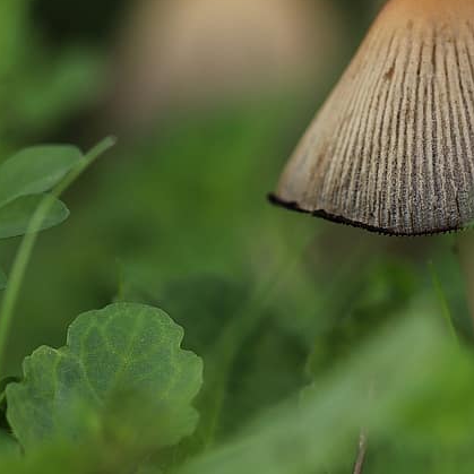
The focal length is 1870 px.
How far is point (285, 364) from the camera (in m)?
0.224
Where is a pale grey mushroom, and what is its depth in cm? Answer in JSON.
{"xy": [440, 136], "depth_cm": 19.2}
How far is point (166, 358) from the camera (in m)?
0.184
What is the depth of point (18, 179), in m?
0.193
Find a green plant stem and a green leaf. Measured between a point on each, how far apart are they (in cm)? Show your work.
Green plant stem: pixel (26, 255), depth ≈ 19.2 cm
Green leaf: pixel (109, 382), depth ≈ 18.3 cm
Gap in the image plane ≈ 1.6 cm
Depth gap = 19.2 - 18.3 = 0.9 cm
Straight-line distance = √(gap in the image plane² + depth gap²) = √(1.6² + 0.9²) = 1.8 cm
